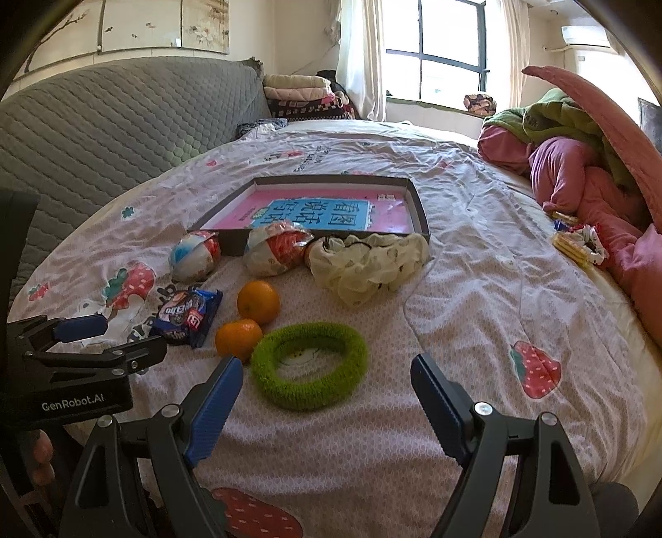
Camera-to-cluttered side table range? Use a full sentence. I can't answer that: there isn't a cluttered side table in the photo.
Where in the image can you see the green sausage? The camera can't see the green sausage from here.
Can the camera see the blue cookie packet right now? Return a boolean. True
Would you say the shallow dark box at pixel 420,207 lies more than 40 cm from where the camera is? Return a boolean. False
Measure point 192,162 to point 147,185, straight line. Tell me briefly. Point 192,162 and point 147,185 are 19.3 cm apart.
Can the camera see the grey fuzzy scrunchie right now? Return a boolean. False
